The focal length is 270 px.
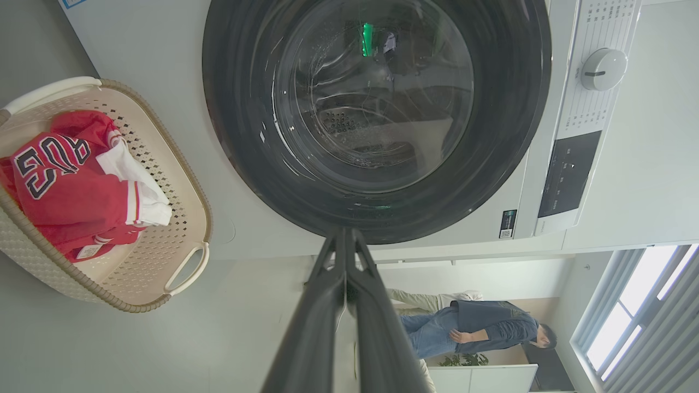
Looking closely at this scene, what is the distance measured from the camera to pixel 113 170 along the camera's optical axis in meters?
0.369

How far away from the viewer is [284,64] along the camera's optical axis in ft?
1.285

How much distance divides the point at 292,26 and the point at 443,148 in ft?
0.926

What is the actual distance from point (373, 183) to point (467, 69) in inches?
8.85

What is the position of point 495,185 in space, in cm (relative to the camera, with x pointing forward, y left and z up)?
(40.1, -21.8, 0.9)

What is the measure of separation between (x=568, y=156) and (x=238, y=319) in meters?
0.838

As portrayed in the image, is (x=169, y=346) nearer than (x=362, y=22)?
No

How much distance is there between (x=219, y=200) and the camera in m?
0.510

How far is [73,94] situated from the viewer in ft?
0.933

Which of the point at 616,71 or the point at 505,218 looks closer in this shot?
the point at 616,71

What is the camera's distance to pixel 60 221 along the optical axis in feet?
0.948

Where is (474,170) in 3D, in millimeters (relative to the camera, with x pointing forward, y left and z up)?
(406, -189, 32)

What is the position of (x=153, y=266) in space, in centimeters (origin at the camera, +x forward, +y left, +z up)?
(40.9, 30.2, -11.6)

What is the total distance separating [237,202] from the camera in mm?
508

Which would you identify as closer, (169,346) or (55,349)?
(55,349)

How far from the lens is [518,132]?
0.364 metres

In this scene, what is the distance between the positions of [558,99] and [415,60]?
20.4cm

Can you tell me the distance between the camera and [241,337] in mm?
752

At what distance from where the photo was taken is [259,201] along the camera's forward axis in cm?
50.1

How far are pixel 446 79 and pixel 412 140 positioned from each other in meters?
0.102

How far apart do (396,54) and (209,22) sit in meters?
0.255
